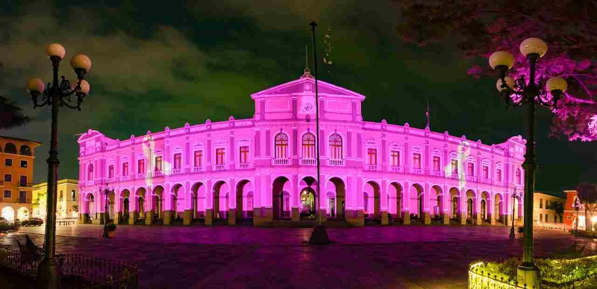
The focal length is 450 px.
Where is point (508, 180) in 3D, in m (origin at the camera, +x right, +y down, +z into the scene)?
(26.29, 4.53, 56.66)

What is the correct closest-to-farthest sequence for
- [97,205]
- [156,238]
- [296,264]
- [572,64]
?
[572,64]
[296,264]
[156,238]
[97,205]

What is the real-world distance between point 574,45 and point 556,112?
379 centimetres

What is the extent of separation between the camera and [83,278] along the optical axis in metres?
11.5

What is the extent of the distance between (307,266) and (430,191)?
1404 inches

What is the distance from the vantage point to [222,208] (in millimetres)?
46750

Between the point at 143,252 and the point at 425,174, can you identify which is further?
the point at 425,174

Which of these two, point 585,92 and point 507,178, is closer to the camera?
point 585,92

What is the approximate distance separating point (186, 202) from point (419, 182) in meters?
24.1

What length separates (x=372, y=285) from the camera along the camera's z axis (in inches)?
460

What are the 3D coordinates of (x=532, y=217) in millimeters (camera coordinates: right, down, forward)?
(4449, 1397, 8594)

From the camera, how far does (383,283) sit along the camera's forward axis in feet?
39.3

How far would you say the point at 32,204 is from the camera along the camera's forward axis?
74.8 meters

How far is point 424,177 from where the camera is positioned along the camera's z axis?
47.5 meters

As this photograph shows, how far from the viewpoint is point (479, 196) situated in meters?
52.7

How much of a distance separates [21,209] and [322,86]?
175 feet

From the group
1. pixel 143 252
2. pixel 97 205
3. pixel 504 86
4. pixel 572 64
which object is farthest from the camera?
pixel 97 205

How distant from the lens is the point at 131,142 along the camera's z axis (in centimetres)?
5247

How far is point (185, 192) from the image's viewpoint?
4622 cm

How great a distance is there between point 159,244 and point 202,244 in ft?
7.66

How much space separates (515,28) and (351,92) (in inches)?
1182

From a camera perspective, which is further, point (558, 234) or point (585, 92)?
point (558, 234)

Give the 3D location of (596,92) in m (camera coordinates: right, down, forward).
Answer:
(9.15, -1.60, 13.87)
